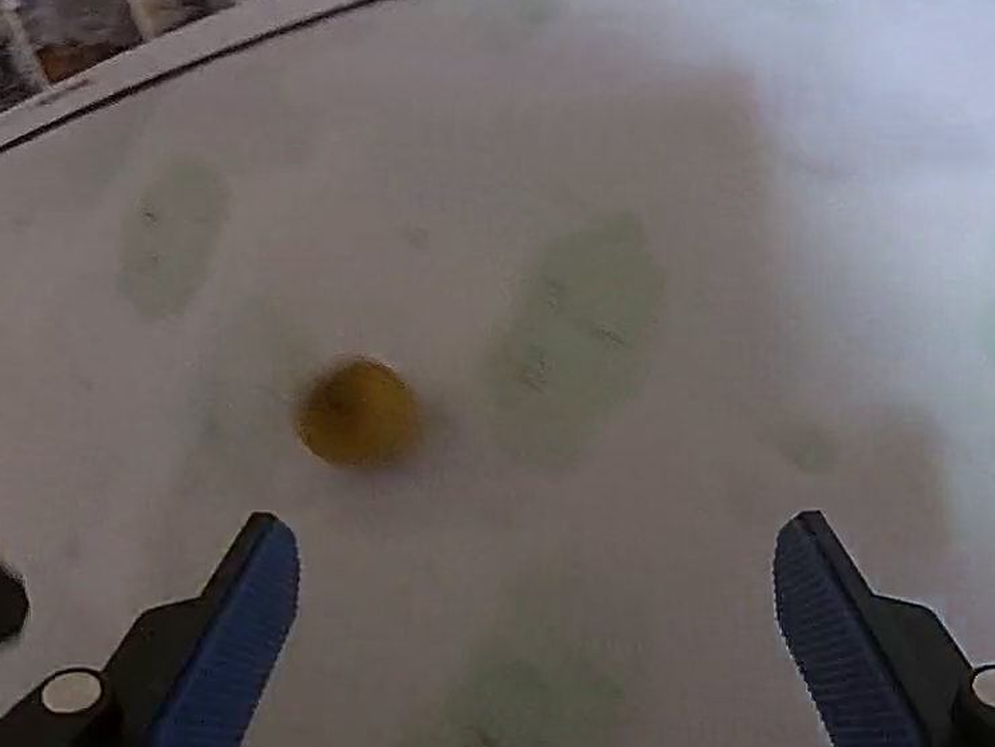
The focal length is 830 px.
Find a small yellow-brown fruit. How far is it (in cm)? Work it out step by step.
Pixel: (354, 413)
Edge pixels: (295, 412), (419, 412)
Apparent size = 419 − 295 = 124 px
True size ≈ 3.0 cm
Depth = focal length × true size / apparent size = 830 × 3.0 / 124 = 20.1 cm
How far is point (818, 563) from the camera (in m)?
0.098
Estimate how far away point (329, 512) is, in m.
0.194
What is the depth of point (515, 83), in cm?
26.5
